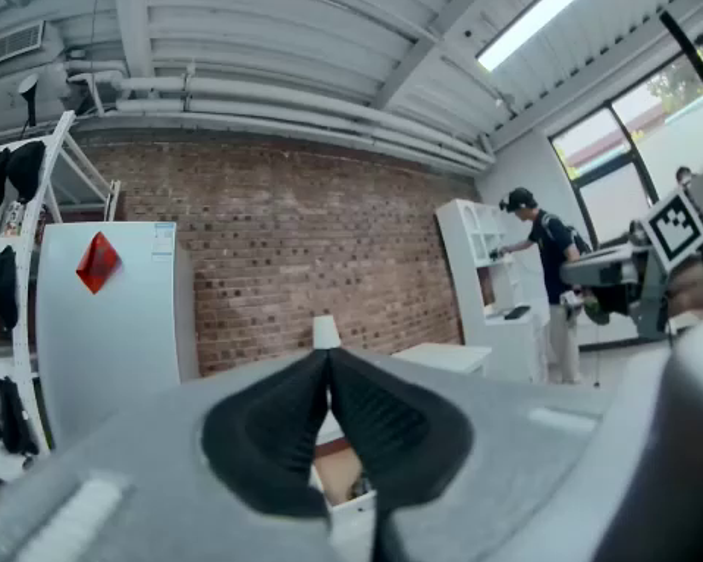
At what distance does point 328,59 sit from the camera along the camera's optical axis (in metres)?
1.097

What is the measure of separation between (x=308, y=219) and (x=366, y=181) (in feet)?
2.214

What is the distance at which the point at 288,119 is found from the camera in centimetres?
121.2

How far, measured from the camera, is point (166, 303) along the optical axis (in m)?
0.552

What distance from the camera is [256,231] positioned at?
1281mm

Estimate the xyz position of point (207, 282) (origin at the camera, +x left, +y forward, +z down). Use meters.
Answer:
(0.815, 1.114, 0.035)

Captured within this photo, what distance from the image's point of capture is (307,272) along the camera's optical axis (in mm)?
1424

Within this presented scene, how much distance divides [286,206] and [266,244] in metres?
0.314

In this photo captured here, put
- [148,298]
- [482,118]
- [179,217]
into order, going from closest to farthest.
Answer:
[148,298] → [179,217] → [482,118]

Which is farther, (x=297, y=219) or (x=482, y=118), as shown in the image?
(x=482, y=118)

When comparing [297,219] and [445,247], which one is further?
[445,247]

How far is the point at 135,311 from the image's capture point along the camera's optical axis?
497 millimetres

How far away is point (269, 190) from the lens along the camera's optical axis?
4.415 ft

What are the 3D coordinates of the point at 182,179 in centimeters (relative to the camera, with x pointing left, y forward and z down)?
(107.1, 105.8, -61.4)

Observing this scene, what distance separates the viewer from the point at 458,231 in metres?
1.892

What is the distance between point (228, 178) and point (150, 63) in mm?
1018

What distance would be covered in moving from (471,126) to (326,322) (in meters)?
2.677
